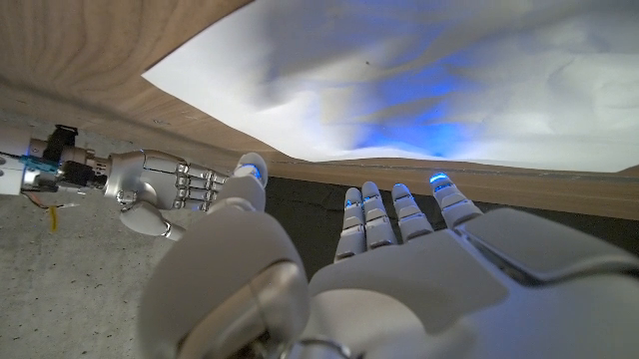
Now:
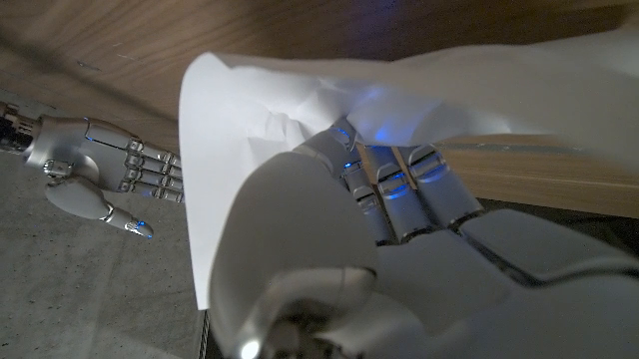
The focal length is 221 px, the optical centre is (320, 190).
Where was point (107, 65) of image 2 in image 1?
[176, 121]
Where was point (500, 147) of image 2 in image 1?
[569, 176]
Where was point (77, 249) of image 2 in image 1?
[154, 258]
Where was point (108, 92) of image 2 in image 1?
[174, 135]
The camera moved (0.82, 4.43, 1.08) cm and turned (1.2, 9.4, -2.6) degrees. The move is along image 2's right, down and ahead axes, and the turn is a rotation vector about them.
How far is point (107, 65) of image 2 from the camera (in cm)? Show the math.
Match in image 1: (176, 121)
Lens distortion: small, but non-square pixels can throw off triangulation
Estimated depth ≈ 26.0 cm
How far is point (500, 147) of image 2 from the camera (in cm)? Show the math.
Match in image 1: (569, 176)
Lens distortion: small
Corrected for the turn = (569, 176) rotated by (-1.2, -9.4, 2.6) degrees = (499, 191)
Shift in y = 191 − 147 = 44 px
Pixels from centre = 191 − 190 = 1 px
Depth = (focal length × move down − pixels from centre × move ahead) ÷ shift = (221 × 4.43 − 1 × 1.08) ÷ 44 = (979.03 − 1.08) ÷ 44 = 977.95 ÷ 44 = 22.2 cm
